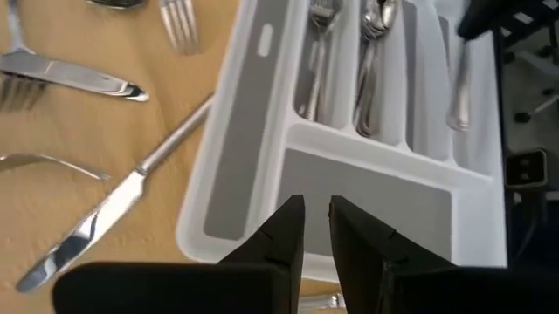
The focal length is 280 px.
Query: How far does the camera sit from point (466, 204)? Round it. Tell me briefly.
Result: Roughly 12 inches.
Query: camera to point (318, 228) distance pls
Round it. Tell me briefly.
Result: About 11 inches.
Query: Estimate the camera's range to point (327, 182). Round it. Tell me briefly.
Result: Depth: 11 inches.
